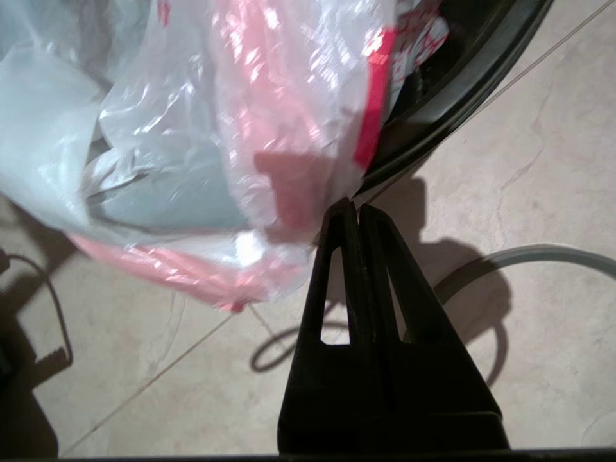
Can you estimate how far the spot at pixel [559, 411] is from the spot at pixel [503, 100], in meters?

0.282 m

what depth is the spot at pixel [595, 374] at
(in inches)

13.8 in

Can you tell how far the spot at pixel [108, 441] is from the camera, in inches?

17.5 in

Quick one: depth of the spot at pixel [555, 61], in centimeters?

35.5 cm

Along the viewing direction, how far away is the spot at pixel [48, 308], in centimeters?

45.7 cm

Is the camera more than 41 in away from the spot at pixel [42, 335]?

no

